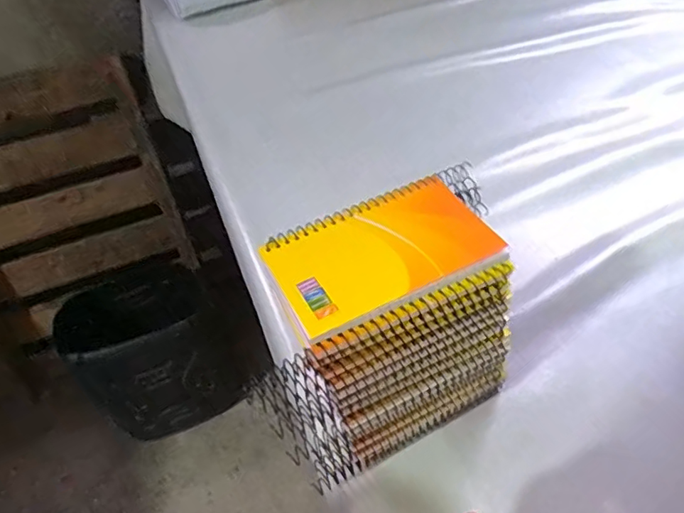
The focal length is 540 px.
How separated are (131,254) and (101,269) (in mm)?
71

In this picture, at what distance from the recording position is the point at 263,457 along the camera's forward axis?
1145 millimetres

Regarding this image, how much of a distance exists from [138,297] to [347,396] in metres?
1.024

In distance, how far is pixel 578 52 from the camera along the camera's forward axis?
0.779 metres

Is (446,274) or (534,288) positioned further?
(534,288)

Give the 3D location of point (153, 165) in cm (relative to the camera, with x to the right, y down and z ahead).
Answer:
(-39.0, -18.8, 114.7)

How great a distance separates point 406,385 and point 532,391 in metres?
0.143

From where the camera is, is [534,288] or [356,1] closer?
[534,288]

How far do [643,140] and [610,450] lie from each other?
426mm

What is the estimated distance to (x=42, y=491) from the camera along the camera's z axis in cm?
117.8

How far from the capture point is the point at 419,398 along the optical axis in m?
0.356

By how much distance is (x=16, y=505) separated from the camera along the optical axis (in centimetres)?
115.9

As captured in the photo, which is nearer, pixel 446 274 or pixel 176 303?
pixel 446 274

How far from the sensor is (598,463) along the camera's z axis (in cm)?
38.3

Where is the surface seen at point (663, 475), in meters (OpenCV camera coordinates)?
(0.231, 0.158, 0.372)

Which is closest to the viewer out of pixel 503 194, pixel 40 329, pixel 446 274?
pixel 446 274

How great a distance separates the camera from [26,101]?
1032 millimetres

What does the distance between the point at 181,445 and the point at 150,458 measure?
0.212ft

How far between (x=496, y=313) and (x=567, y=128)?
42.9cm

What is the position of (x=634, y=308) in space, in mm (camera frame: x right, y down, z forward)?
(264, 47, 468)

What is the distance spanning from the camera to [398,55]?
96.0 centimetres

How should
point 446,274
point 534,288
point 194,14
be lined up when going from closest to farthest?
point 446,274, point 534,288, point 194,14

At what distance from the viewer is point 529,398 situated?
0.420 meters
